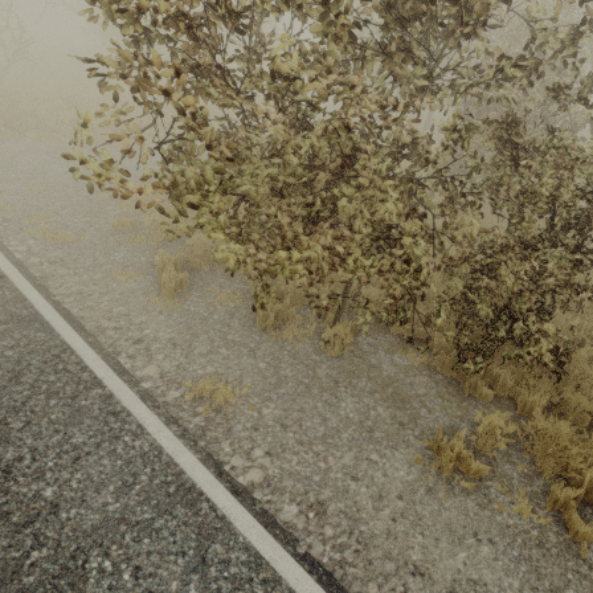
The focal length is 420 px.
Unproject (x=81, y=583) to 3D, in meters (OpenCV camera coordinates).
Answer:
(-1.56, 2.11, 3.31)

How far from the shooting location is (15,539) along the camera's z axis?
355 cm

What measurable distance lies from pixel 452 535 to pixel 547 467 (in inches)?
59.9

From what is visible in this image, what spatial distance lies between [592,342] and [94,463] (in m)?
7.25

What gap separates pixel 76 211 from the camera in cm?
919

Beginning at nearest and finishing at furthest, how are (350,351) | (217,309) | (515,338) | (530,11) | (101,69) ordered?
(530,11) < (515,338) < (350,351) < (217,309) < (101,69)

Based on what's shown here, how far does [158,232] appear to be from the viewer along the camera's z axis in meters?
8.29

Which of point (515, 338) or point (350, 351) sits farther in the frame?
point (350, 351)

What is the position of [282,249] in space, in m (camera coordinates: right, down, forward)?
(-0.11, -0.44, 4.07)

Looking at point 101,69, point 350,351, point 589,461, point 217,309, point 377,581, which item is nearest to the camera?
point 377,581

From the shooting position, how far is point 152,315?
646 centimetres

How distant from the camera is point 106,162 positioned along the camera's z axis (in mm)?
3466

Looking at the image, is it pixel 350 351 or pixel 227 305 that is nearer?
pixel 350 351

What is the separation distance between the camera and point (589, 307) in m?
7.90

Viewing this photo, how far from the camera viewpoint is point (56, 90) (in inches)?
691

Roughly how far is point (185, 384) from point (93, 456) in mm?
1258

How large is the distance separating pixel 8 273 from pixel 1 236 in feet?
5.22

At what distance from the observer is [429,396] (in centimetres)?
546

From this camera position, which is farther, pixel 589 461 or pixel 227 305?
pixel 227 305

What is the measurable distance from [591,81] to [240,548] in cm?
582

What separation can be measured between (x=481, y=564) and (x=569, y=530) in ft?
3.44

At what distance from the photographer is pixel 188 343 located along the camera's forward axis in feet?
19.7

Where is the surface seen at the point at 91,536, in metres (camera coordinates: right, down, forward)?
(-1.61, 1.93, 3.60)
